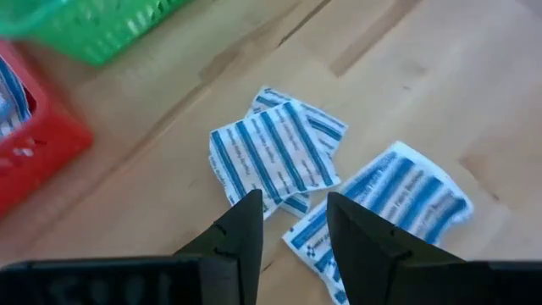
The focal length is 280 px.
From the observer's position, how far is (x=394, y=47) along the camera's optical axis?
183mm

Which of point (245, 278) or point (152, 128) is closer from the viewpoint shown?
point (245, 278)

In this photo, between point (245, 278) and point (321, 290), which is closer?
point (245, 278)

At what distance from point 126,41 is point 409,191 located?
0.646 feet

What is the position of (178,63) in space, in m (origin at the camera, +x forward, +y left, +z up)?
(0.177, 0.062, 0.060)

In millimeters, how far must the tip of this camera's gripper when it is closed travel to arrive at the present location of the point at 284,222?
51

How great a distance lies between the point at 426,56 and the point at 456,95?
33 mm

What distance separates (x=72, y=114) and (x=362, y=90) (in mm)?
182

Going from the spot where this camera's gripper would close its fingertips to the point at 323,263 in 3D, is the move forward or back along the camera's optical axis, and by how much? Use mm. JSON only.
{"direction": "forward", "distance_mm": 38}

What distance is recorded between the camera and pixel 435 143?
170mm

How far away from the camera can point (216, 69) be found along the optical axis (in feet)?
0.579

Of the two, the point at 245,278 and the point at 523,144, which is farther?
the point at 523,144

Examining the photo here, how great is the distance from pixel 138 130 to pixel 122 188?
3.6 cm

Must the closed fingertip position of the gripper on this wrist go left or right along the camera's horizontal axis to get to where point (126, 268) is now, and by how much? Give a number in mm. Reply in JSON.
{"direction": "left", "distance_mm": 29}

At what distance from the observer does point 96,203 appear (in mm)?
156

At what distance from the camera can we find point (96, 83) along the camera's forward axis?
0.172 meters

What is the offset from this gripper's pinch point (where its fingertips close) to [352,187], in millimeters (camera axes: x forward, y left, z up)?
(51, -36, 0)

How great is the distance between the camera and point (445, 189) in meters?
0.152

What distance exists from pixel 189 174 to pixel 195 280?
131 millimetres

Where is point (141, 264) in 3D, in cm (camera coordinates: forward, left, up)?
(3.5, 1.7, -1.4)

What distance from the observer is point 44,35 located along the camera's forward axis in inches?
5.09

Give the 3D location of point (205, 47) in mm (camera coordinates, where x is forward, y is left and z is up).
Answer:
(180, 45, 71)

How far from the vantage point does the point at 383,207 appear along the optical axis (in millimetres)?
155

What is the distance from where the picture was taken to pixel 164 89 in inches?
6.79
